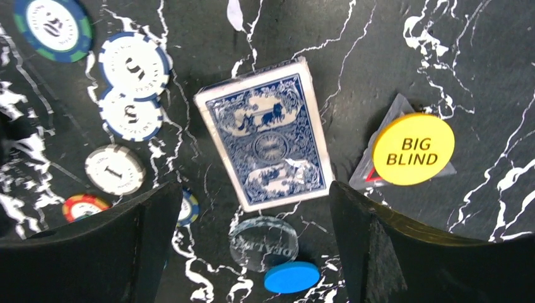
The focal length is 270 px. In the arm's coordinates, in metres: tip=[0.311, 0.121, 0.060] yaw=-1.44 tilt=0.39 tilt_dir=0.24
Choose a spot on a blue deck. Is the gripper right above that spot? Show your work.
Blue deck: at (268, 142)
Where the gripper would land: (256, 161)
Gap right in the image ≈ 0.007 m
Gap up in the image ≈ 0.013 m
Image right, in the arm's axes = (cos(yaw), sin(yaw)) = (cos(-1.44), sin(-1.44)) = (0.130, -0.991)
Image up, in the arm's axes = (-sin(yaw), cos(yaw)) = (0.991, 0.130)
Move = gap right × image right + gap up × image up = 0.007 × (0.130, -0.991) + 0.013 × (0.991, 0.130) = (0.014, -0.005) m
Goal = tip + move = (0.311, 0.121) + (0.014, -0.005) = (0.325, 0.116) m
Length of the move = √(0.014² + (-0.005)²) = 0.015 m
Lined up (within 0.02 m)? 0.015 < 0.02, so yes
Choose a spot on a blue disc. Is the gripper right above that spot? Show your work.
Blue disc: at (291, 276)
Where the gripper would land: (256, 161)
Gap right in the image ≈ 0.027 m
Gap up in the image ≈ -0.124 m
Image right, in the arm's axes = (cos(yaw), sin(yaw)) = (cos(-1.44), sin(-1.44)) = (0.130, -0.991)
Image up, in the arm's axes = (-sin(yaw), cos(yaw)) = (0.991, 0.130)
Move = gap right × image right + gap up × image up = 0.027 × (0.130, -0.991) + (-0.124) × (0.991, 0.130) = (-0.119, -0.043) m
Goal = tip + move = (0.311, 0.121) + (-0.119, -0.043) = (0.192, 0.078) m
Length of the move = √((-0.119)² + (-0.043)²) = 0.127 m
Lined up (within 0.02 m)? 0.127 ≥ 0.02, so no
